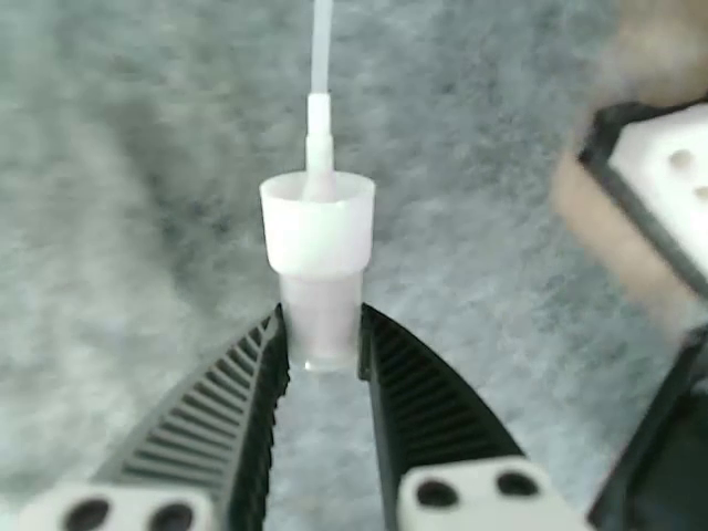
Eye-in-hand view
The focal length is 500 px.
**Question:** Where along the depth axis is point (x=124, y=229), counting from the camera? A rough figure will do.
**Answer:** about 14 cm

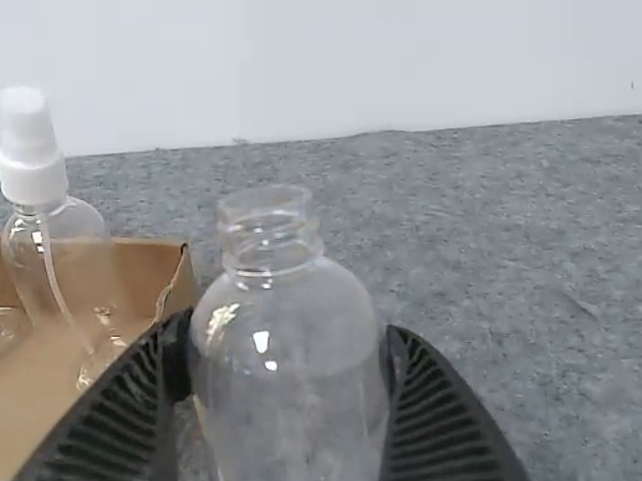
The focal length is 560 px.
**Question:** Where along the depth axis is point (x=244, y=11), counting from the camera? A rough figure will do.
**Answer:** about 42 cm

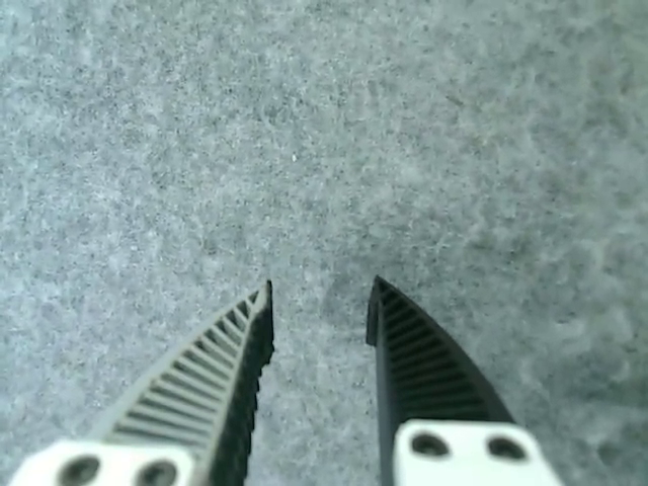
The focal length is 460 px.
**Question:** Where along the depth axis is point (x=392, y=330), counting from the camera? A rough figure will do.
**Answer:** about 11 cm

